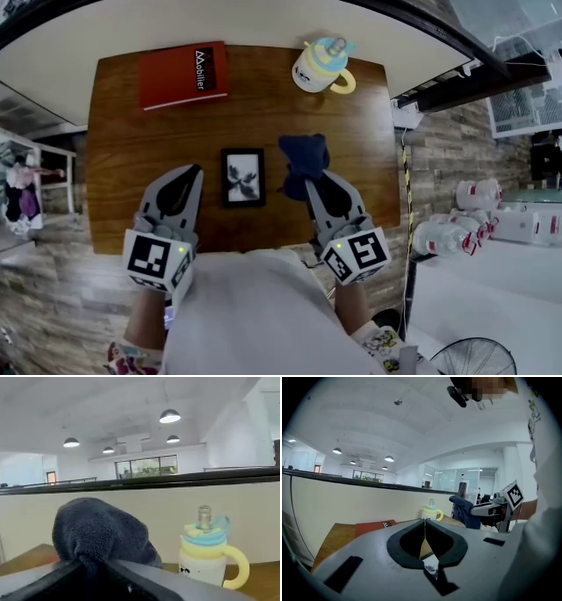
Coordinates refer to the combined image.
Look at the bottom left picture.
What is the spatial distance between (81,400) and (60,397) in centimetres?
62.1

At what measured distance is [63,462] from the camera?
5036mm

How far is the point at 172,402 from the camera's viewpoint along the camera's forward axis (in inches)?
183.86

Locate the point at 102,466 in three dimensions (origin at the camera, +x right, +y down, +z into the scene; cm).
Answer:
(-147.4, -91.6, 604.7)

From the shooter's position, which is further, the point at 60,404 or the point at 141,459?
the point at 141,459

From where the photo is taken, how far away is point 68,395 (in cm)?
349.6

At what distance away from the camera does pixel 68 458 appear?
521.0 cm

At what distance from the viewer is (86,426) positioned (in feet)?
16.77

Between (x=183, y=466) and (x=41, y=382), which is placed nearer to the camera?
(x=41, y=382)

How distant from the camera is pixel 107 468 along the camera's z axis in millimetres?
6089

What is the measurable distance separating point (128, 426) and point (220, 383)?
357.8 cm

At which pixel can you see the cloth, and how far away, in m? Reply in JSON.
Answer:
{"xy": [101, 529], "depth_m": 0.102}

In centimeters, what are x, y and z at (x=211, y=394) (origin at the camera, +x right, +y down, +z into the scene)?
(189.0, -230.1, 352.2)

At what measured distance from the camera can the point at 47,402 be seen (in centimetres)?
346.5

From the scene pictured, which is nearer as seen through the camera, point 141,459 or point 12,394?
point 12,394

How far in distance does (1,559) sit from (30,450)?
14.847 ft

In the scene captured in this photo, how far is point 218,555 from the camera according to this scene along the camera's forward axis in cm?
32.8

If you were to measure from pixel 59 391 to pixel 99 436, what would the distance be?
2710mm
